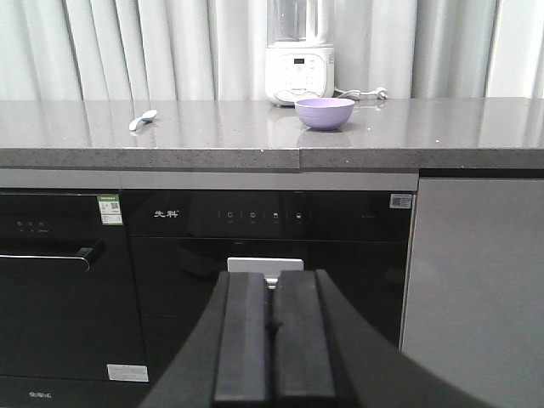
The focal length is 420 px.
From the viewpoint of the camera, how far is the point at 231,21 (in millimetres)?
1330

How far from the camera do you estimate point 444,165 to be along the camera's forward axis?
2.564ft

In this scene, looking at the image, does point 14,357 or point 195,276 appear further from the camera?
point 14,357

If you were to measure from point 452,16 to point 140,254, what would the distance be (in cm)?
113.2

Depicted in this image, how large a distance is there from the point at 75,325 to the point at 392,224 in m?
0.759

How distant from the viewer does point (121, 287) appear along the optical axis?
0.947 metres

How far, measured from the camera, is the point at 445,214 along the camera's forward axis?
0.819 m

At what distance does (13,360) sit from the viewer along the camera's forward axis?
104.1 centimetres

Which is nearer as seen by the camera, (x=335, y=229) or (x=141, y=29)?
(x=335, y=229)

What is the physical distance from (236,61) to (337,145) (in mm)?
704

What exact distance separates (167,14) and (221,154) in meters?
0.781

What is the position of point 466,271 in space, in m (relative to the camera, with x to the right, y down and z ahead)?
(0.399, 0.165, 0.856)

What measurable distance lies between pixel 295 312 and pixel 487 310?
93.3cm

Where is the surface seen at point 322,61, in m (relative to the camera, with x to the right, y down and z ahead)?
(0.146, -0.358, 1.164)

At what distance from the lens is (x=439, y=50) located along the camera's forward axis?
1.299m

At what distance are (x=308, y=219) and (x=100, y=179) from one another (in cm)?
43.1

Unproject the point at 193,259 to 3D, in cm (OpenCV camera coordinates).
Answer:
(-16.6, 15.0, 91.1)

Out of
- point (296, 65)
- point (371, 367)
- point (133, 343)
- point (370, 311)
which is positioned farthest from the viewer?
point (296, 65)

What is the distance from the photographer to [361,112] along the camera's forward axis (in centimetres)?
112.8

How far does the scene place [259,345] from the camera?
84 mm

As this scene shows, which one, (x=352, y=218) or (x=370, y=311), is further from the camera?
(x=370, y=311)

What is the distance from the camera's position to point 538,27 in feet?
4.056

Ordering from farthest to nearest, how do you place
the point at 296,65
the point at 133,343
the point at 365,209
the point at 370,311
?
1. the point at 296,65
2. the point at 133,343
3. the point at 370,311
4. the point at 365,209
